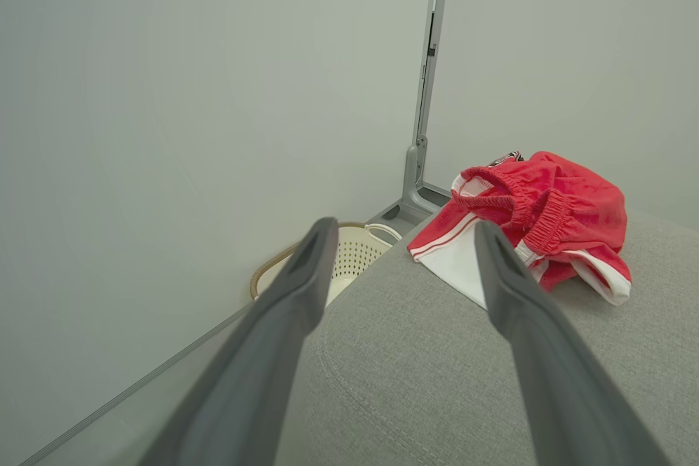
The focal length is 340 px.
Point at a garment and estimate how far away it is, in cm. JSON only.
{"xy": [553, 205], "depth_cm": 29.5}
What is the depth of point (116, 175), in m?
0.394
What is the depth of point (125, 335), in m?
0.472
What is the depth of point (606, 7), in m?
0.703
